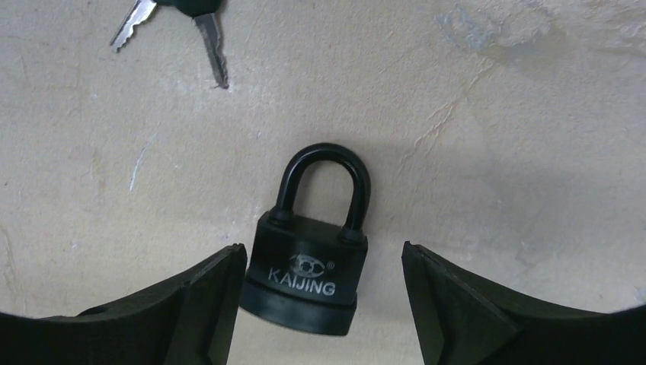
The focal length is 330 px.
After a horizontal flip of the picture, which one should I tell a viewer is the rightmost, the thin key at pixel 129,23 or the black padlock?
The thin key
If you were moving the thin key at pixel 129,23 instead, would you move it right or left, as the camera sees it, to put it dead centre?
Right
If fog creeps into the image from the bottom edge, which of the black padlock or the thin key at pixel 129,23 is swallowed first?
The black padlock
